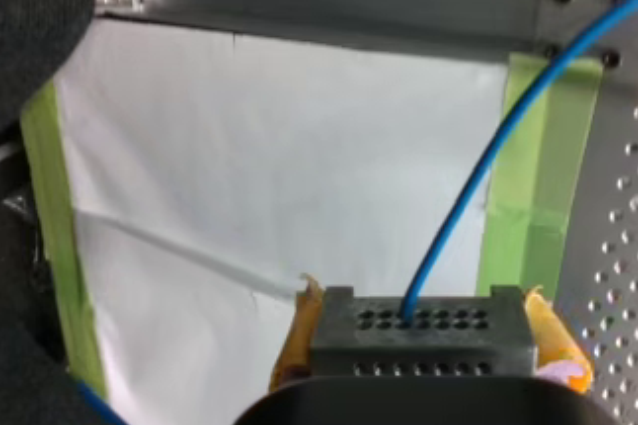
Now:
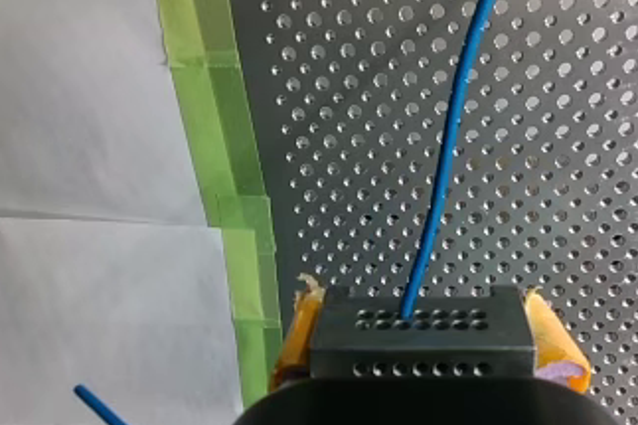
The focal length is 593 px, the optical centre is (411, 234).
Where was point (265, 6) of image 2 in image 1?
[622, 182]
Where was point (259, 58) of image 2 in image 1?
[592, 230]
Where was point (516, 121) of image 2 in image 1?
out of view
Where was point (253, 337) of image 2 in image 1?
out of view
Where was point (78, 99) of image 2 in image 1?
[375, 212]
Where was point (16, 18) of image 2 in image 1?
[339, 121]
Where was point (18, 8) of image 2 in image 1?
[345, 112]
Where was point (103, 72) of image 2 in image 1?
[412, 195]
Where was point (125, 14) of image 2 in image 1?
[456, 148]
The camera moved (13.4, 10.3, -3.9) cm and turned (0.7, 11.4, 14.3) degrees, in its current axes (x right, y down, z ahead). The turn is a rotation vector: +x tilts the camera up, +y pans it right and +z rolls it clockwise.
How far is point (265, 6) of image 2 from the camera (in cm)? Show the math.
Same point in image 1: (622, 182)
Lens distortion: small
Without the rotation = (622, 182) rotated by (-0.7, -11.4, -14.3) degrees = (480, 158)
Disparity in x = 480 - 265 = 215 px
Pixels from centre = 480 - 411 = 69 px
Depth = (focal length · move right - pixels from centre · move ahead) / disparity = (593 · 13.4 - 69 · (-3.9)) / 215 = (7946.2 - (-269.1)) / 215 = 8215.3 / 215 = 38.2 cm
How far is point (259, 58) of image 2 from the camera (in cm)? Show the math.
Same point in image 1: (592, 230)
Lens distortion: small
Without the rotation = (592, 230) rotated by (-0.7, -11.4, -14.3) degrees = (465, 209)
Disparity in x = 465 - 259 = 206 px
Pixels from centre = 465 - 411 = 54 px
Depth = (focal length · move right - pixels from centre · move ahead) / disparity = (593 · 13.4 - 54 · (-3.9)) / 206 = (7946.2 - (-210.6)) / 206 = 8156.8 / 206 = 39.6 cm
